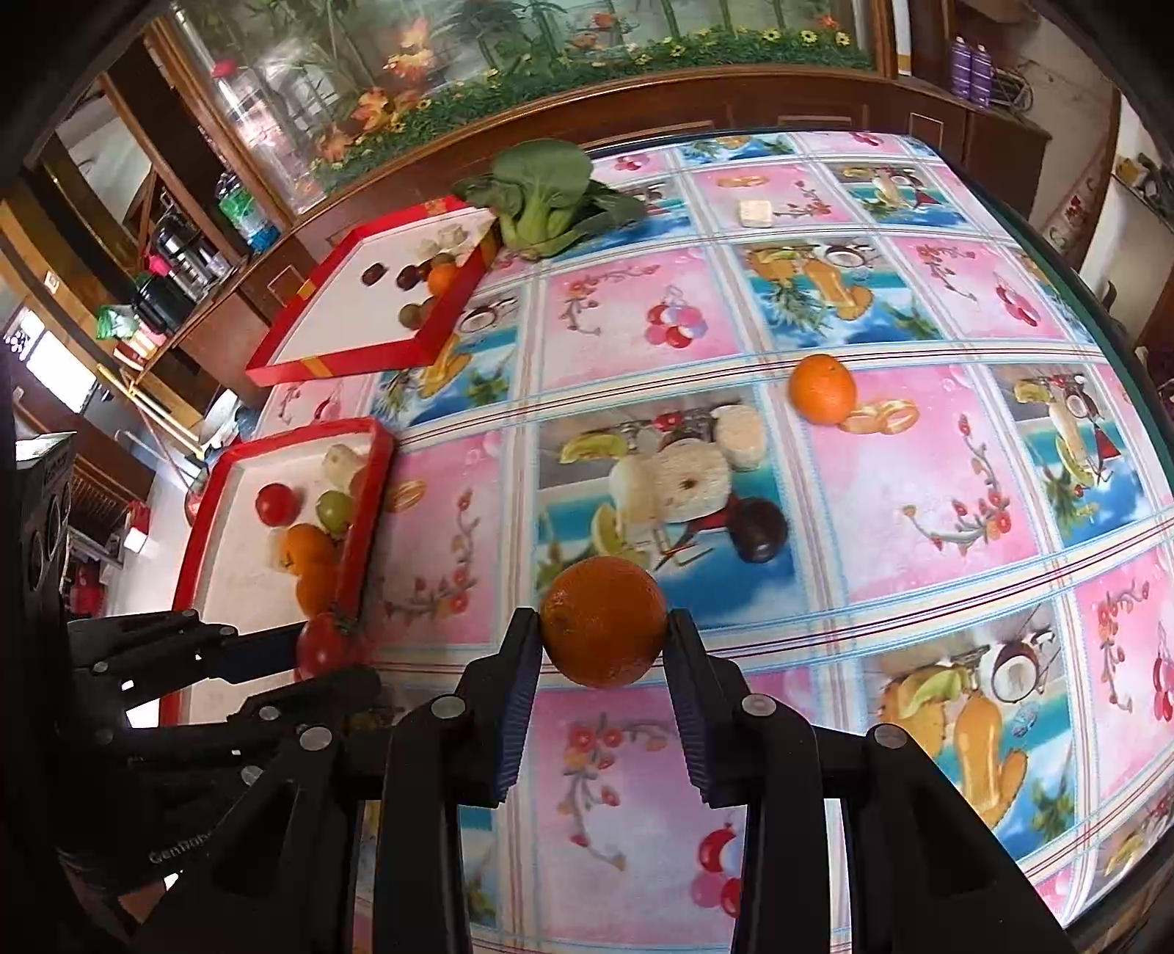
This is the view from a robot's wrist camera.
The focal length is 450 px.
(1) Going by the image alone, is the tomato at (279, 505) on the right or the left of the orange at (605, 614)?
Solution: Left
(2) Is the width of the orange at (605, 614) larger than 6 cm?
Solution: No
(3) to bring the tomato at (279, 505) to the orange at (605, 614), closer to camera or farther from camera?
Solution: Closer
